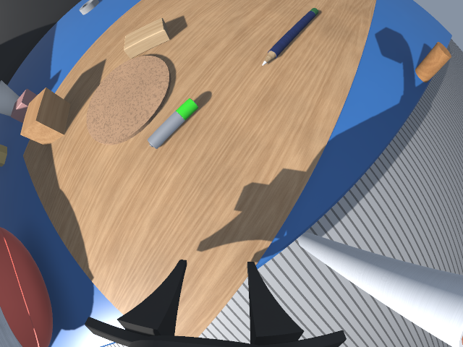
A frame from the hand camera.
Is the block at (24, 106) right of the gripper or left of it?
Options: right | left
left
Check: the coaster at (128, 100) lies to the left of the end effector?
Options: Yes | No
Yes
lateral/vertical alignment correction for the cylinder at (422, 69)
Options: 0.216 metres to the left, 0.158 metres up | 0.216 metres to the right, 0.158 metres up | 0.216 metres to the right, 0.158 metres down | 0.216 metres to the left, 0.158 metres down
0.216 metres to the right, 0.158 metres up
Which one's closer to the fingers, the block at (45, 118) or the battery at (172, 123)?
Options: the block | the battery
the battery
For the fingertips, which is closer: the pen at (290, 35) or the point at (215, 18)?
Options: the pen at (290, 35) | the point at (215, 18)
the pen at (290, 35)
